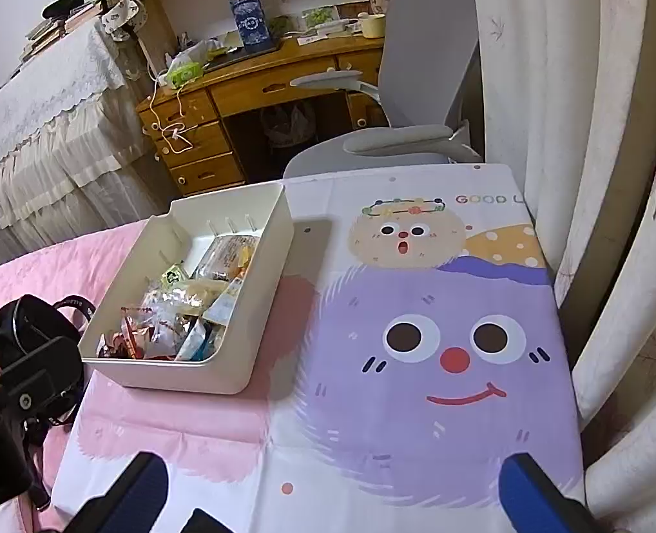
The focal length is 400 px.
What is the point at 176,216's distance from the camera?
2.169ft

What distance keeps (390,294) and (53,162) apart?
5.798 feet

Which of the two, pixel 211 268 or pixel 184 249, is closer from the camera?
pixel 211 268

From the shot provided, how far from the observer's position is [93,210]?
168.1cm

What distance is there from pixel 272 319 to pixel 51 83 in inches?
69.66

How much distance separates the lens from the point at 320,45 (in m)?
1.32

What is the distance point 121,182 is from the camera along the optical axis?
1558 millimetres

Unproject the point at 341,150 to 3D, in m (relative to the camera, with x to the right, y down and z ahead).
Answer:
(0.041, -0.361, 1.185)

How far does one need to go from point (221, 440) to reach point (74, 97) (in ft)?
5.60

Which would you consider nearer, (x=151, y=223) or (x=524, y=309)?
(x=524, y=309)

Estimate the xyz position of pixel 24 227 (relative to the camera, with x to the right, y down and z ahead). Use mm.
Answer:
(-1687, -313, 1730)

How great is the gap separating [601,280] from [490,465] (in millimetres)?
268

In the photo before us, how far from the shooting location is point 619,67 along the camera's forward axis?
0.21m

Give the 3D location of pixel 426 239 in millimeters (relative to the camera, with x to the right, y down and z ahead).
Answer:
(139, -41, 550)

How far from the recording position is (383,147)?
742 mm

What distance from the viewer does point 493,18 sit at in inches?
21.37

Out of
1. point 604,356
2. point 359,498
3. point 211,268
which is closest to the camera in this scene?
point 604,356

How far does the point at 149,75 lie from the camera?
1.55 m

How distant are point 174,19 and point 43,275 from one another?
137.3cm

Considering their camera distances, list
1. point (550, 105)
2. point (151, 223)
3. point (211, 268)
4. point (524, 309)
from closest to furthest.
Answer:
point (550, 105) → point (524, 309) → point (211, 268) → point (151, 223)

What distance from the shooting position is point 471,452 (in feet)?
1.09

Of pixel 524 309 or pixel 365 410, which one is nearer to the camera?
pixel 365 410

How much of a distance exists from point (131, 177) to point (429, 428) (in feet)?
5.37
